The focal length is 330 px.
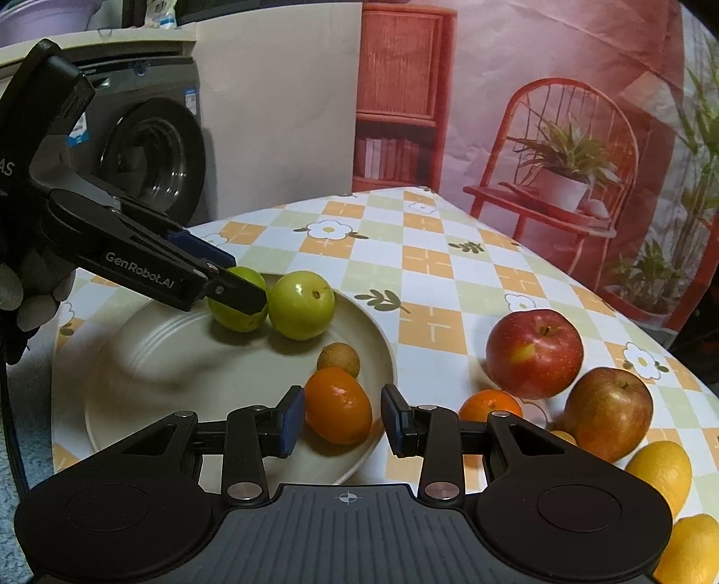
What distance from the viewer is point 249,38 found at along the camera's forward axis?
820mm

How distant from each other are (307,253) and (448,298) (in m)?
0.15

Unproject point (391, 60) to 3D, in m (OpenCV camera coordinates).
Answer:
(0.103, -0.559, 0.580)

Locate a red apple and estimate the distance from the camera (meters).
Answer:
(534, 353), 0.178 meters

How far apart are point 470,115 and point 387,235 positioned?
47.6cm

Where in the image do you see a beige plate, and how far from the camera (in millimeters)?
(148, 387), 194 millimeters

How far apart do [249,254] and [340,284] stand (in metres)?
0.11

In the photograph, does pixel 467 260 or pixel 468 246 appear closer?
pixel 467 260

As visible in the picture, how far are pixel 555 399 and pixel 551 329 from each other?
0.07m

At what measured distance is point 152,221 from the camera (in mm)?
192

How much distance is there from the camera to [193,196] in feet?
3.44

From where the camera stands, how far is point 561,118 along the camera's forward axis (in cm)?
55.5

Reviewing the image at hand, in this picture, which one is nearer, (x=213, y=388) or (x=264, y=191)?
(x=213, y=388)

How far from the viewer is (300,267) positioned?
326 millimetres

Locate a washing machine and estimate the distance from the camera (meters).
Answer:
(148,148), 0.893 meters

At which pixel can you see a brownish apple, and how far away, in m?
[607,413], 0.145 m

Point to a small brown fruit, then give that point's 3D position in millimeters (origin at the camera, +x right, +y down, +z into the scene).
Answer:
(339, 360), at (-3, 27, 195)

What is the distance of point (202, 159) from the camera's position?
1038mm

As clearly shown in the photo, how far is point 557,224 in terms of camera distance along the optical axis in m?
0.71

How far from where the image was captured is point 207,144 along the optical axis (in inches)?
42.60

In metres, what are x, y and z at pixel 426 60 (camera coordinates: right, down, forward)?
(0.178, -0.554, 0.563)

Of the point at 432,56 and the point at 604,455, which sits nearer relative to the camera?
the point at 604,455
